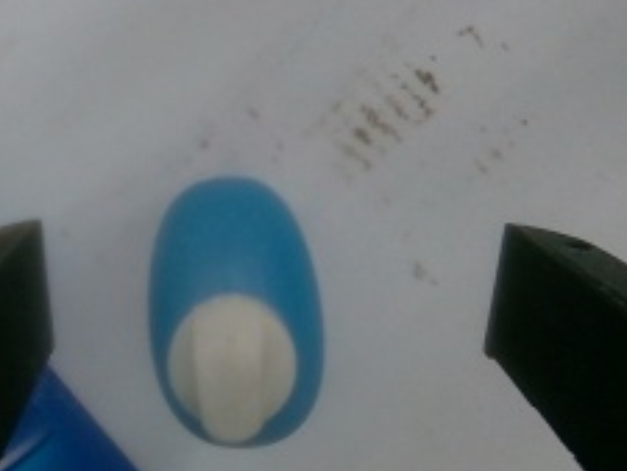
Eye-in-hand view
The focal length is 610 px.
**Compute the norm of the vector from the bottle at [238, 307] to the point at [377, 157]. Tell me briefly.**
Best guess: 0.201 m.

**What's the straight distance from the point at [564, 405] over to the point at [185, 126]? Tell me briefly.**
Somewhere around 0.272 m.

**Which has the lower depth value, the bottle at [238, 307] or the point at [18, 32]? Tell me briefly.**
That would be the bottle at [238, 307].

**How far are the point at [76, 110] and the point at [475, 299] from each other? Tell me briefly.**
It's about 0.244 m.

**Give the 3D distance separating the point at [18, 32] and the point at [360, 302]. Tell me briefly.**
Around 0.245 m.

**distance from camera to the point at [377, 157]? Tell me briefly.**
It's roughly 0.339 m from the lens.

